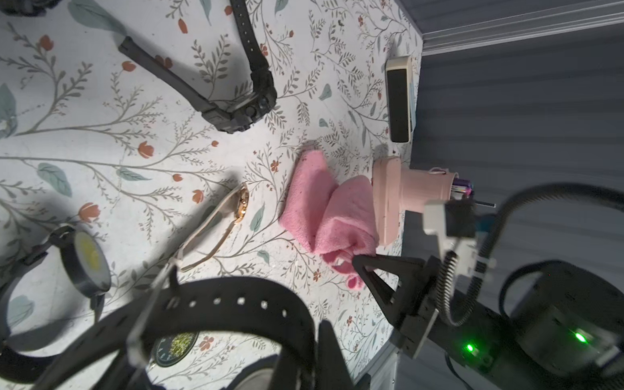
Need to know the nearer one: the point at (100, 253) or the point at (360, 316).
the point at (100, 253)
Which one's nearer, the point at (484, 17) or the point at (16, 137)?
the point at (16, 137)
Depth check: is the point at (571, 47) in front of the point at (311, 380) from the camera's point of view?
no
